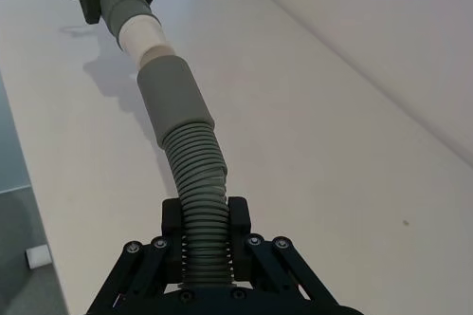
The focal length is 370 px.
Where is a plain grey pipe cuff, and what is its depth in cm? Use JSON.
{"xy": [168, 86], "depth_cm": 20.1}
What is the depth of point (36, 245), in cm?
126.1
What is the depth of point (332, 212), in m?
0.336
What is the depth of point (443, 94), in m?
0.443
